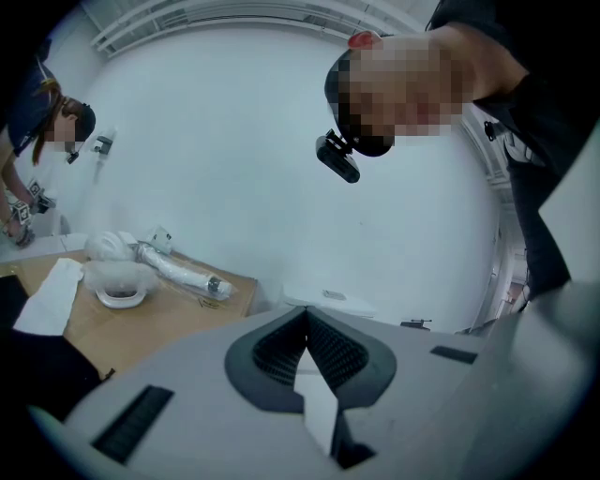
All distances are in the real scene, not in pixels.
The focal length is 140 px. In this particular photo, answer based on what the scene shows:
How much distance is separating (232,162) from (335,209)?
49.8cm

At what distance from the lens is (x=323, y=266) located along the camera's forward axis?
0.624 metres

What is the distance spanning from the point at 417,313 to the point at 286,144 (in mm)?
1323

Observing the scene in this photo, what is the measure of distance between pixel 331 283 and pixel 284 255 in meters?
0.257

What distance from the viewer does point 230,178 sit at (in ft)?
1.746

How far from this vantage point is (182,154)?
482 mm

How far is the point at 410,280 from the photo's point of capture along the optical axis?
2.388 ft

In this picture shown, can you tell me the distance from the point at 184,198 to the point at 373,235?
35.43 inches

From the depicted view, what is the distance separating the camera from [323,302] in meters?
0.420

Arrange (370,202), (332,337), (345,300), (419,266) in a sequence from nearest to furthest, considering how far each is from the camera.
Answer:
1. (332,337)
2. (345,300)
3. (370,202)
4. (419,266)

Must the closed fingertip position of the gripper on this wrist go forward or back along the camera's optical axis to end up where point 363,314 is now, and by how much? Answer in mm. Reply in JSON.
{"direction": "forward", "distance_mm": 336}

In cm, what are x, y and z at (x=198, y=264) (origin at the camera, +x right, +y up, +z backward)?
(-42.5, -10.6, -50.3)

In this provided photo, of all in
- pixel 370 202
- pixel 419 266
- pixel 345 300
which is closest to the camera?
pixel 345 300

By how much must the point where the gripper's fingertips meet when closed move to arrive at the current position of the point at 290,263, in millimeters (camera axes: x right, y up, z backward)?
(-57, -53, -487)

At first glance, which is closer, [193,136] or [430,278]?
[193,136]

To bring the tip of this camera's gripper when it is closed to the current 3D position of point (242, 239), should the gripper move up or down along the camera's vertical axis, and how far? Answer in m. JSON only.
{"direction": "up", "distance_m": 0.052}

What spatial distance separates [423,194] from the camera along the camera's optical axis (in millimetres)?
712

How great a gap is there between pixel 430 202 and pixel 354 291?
77.6cm

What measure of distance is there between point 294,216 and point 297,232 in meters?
0.072

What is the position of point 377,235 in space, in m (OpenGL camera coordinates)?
(0.382, 0.017, -0.664)

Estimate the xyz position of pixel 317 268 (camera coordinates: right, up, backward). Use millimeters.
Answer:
(70, -131, -619)

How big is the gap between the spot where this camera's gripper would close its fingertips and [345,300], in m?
0.426

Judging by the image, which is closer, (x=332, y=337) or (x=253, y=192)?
(x=332, y=337)

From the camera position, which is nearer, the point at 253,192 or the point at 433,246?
the point at 253,192

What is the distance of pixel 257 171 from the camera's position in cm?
54.9

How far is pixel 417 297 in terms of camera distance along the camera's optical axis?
754 mm

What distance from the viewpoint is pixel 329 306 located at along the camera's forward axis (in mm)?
406
